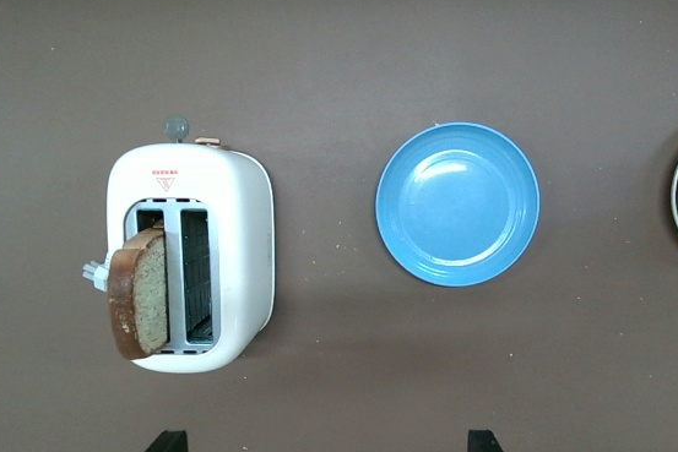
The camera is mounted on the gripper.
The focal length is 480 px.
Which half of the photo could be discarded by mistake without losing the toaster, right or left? Right
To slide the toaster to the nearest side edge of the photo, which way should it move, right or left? Left
